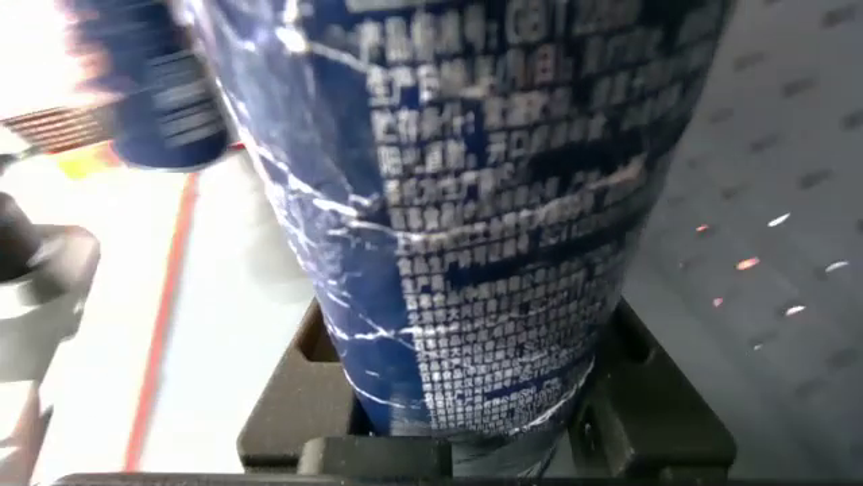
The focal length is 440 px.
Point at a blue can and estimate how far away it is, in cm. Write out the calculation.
Position in the image: (144, 74)
Opposite edges: (96, 102), (192, 53)
Apparent size = sqrt((192 - 96)^2 + (102 - 53)^2) = 108 px
Physical size ≈ 4.7 cm
Distance from the camera = focal length * physical size / apparent size = 440 * 4.7 / 108 = 19.1 cm
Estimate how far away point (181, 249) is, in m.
0.303
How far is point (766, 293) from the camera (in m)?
0.188
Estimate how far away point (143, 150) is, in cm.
20.6
